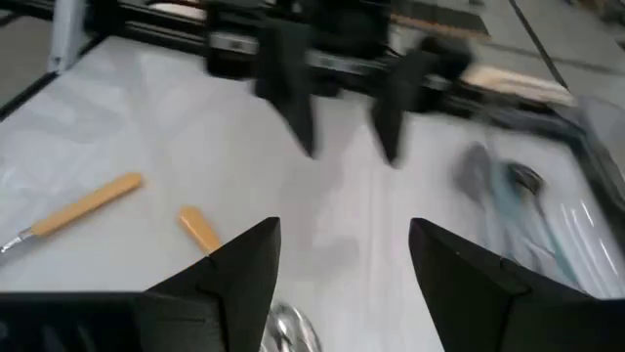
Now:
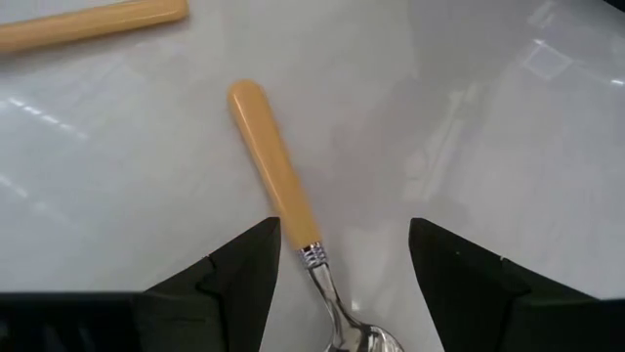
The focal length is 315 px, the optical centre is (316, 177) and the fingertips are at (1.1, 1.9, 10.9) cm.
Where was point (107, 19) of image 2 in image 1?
[98, 199]
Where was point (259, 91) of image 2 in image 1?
[195, 209]
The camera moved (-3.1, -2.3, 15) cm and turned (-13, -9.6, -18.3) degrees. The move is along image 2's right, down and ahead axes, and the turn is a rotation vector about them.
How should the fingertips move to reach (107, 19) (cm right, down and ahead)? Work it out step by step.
Match in image 1: (98, 199)
Lens distortion: small
Without the rotation = (98, 199) rotated by (13, 9.6, 18.3) degrees = (177, 72)
Disparity in x = 177 - 107 = 70 px
Pixels from centre = 177 - 316 = -139 px
Depth = (focal length * move right - pixels from centre * move ahead) / disparity = (315 * (-3.1) - (-139) * 15) / 70 = (-976.5 - (-2085)) / 70 = 1108.5 / 70 = 15.8 cm
Right of the camera: about -10.6 cm
Down from the camera: about -8.1 cm
Offset = (right, down, depth) - fingertips = (-10.6, -8.1, 15.8) - (1.1, 1.9, 10.9) = (-11.7, -10.0, 4.9) cm
Would closing now pinch that exact spot? no
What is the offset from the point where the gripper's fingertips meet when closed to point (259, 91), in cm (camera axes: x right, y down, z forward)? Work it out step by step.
Match in image 1: (195, 209)
Lens distortion: small, but there's too little parallax to triangulate reliably
Depth by eye: about 15.9 cm
Right of the camera = (x - centre x) * depth / focal length = (259 - 316) * 15.9 / 315 = -2.9 cm
Down from the camera = (y - centre y) * depth / focal length = (91 - 177) * 15.9 / 315 = -4.3 cm
Offset = (right, down, depth) - fingertips = (-2.9, -4.3, 15.9) - (1.1, 1.9, 10.9) = (-4.0, -6.2, 5.0) cm
Would closing now pinch that exact spot? no
